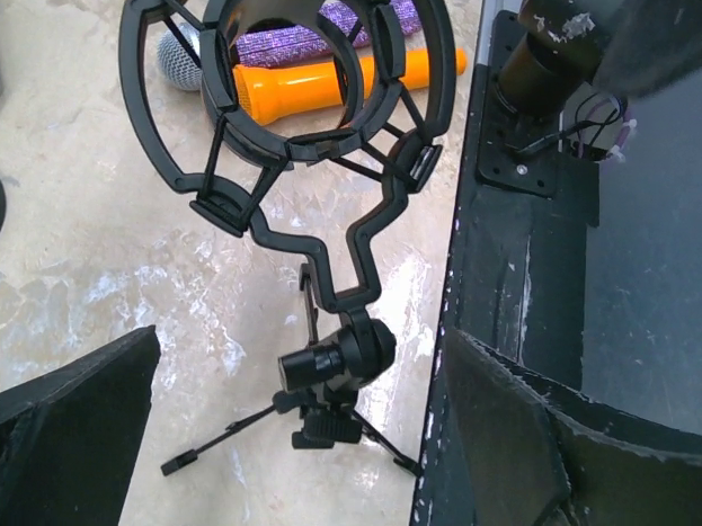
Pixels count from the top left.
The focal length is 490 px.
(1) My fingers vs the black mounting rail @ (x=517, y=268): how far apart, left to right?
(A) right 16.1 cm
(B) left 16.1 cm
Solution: (A)
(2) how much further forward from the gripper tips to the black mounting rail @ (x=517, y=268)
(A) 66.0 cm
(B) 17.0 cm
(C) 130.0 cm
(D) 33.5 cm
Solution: (B)
